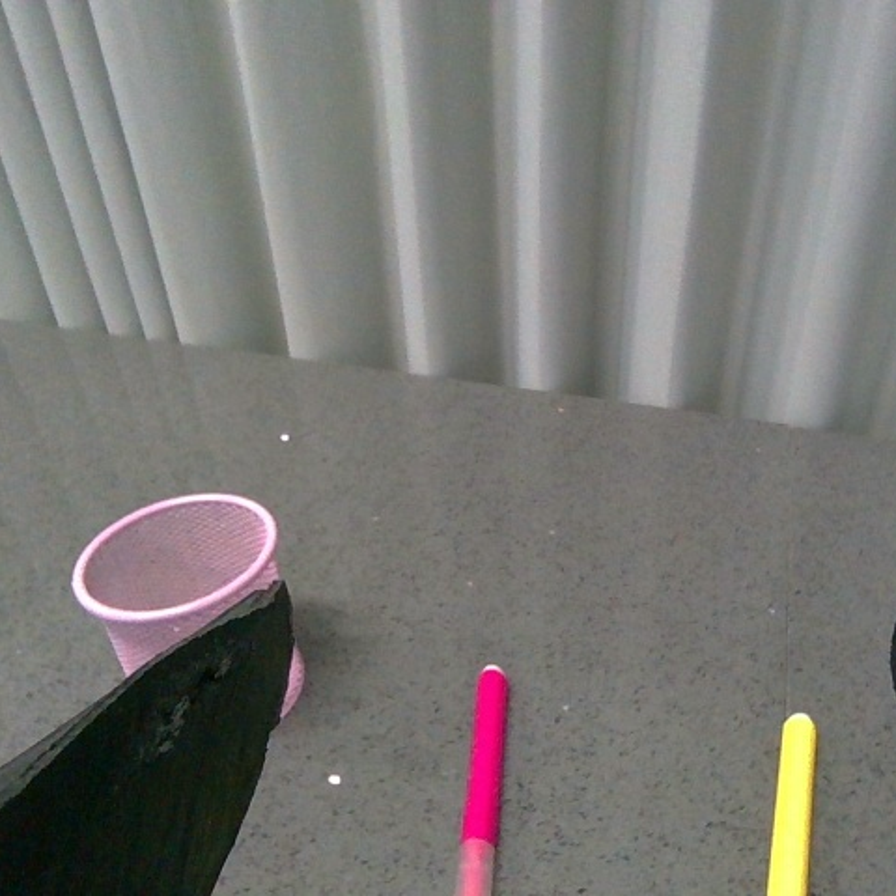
<question>Tell me the along-axis distance from the gripper's tips to the yellow marker @ (798, 764). Report lengths in centimetres.</question>
<answer>15.3 centimetres</answer>
<question>Which horizontal and vertical shift centers the end effector on the yellow marker @ (798, 764) (centimetres)?</question>
<answer>right 11.6 centimetres and down 22.9 centimetres</answer>
